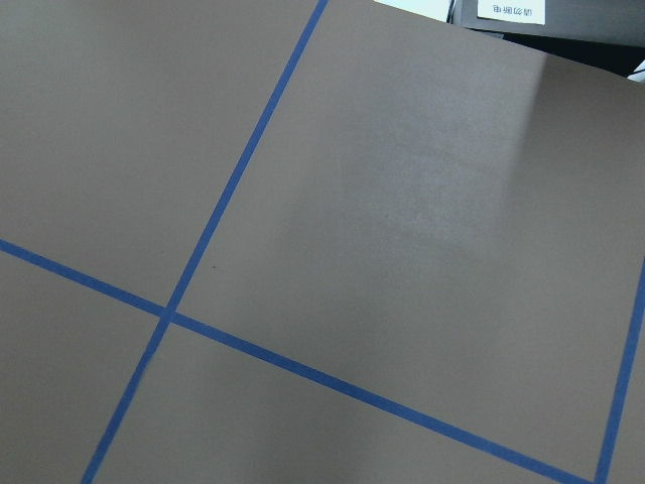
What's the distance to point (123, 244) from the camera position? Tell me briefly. Maybe 44.9 centimeters.
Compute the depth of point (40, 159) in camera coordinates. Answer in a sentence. That's 47.5 centimeters.
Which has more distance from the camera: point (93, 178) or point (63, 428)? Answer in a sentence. I'd go with point (93, 178).
